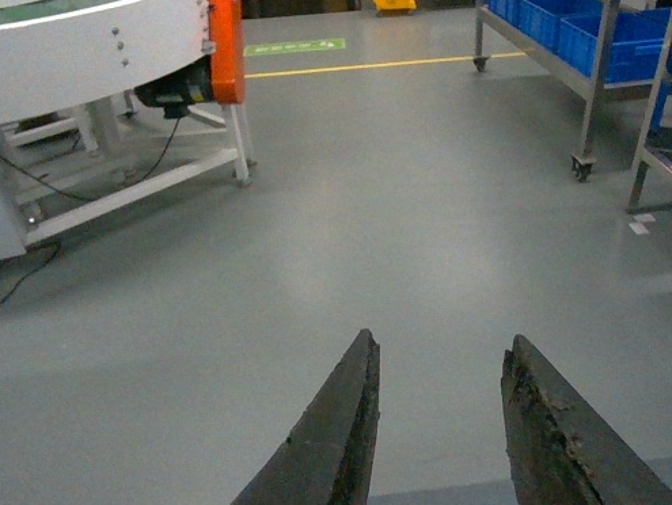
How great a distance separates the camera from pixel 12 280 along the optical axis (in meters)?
1.962

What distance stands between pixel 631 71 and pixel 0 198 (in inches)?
85.87

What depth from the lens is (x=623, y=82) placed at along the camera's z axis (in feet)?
6.444

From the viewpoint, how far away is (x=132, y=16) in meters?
1.625

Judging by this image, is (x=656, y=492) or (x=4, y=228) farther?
(x=4, y=228)

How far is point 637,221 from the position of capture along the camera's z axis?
1.896 metres

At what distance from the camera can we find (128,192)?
2062 millimetres

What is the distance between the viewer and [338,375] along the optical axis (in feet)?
0.284

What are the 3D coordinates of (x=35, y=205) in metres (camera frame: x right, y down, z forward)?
(-1.135, -0.179, 2.145)

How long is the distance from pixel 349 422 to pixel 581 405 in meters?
0.033

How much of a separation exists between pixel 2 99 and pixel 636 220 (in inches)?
80.16

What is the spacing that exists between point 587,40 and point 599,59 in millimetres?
202

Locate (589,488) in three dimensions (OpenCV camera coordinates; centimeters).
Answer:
(3.1, 2.9, 6.4)

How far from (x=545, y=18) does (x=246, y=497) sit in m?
2.715

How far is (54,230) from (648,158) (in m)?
2.041

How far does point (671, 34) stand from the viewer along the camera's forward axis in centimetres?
157.5

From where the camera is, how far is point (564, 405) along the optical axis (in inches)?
2.96

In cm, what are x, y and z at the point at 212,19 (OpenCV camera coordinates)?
(-43.3, -82.0, 192.8)

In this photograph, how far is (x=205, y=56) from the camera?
6.463 ft
